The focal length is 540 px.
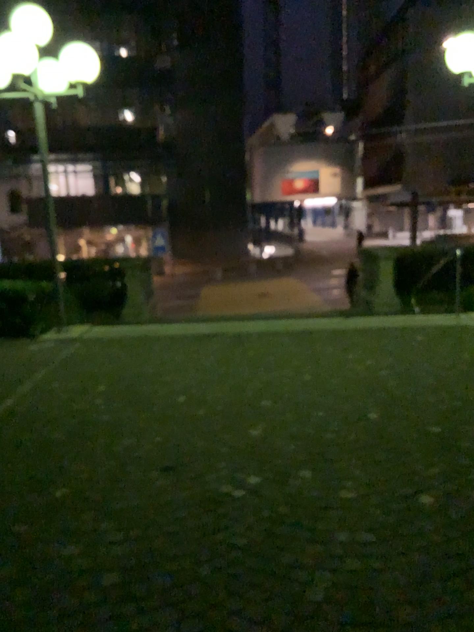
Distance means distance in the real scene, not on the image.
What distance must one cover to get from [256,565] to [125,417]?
212 cm

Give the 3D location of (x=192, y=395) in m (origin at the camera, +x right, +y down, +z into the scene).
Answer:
(-0.38, 0.76, 4.75)

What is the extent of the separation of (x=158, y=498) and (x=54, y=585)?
0.77 m

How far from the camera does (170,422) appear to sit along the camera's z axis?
13.5 feet

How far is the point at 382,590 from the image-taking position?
2203 millimetres

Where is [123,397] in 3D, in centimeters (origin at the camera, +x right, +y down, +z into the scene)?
(-99, 78, 472)

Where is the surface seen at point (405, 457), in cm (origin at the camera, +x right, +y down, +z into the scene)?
(107, 93, 339)

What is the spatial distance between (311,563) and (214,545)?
0.46 metres

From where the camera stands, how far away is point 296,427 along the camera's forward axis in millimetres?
3945

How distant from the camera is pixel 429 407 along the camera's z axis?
4203 millimetres

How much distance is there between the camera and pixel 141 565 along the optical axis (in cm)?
242

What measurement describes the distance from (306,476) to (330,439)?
0.58 m

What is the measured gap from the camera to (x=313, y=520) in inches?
107

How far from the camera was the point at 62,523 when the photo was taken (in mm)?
2783

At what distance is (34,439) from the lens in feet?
12.7

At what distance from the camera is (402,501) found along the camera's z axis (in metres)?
2.88
